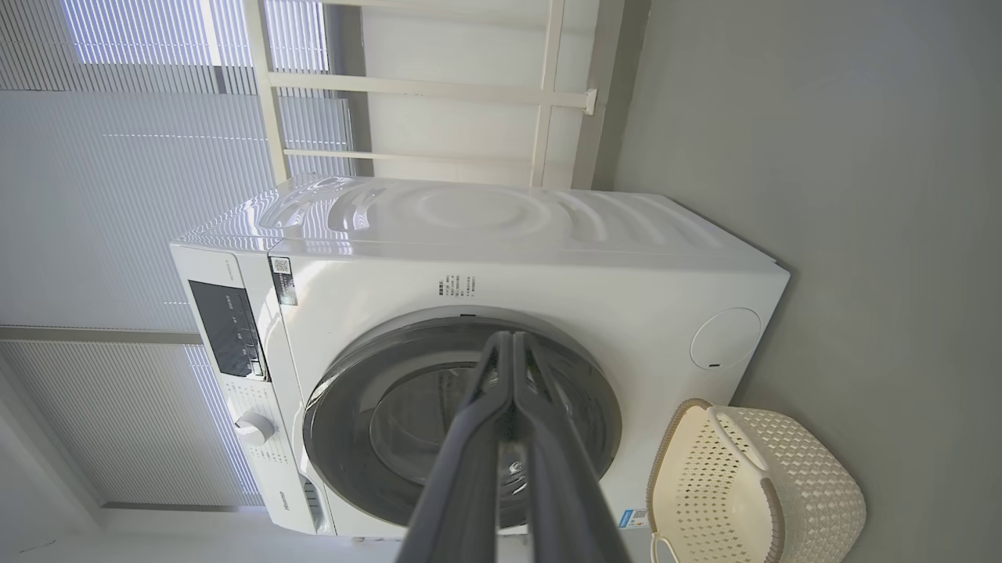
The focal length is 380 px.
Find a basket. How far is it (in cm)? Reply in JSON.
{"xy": [729, 475], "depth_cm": 59.5}
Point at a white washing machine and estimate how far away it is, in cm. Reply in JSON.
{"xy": [356, 278], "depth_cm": 45.6}
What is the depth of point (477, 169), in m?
1.15
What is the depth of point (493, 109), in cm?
107.7
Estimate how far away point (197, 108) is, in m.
1.10
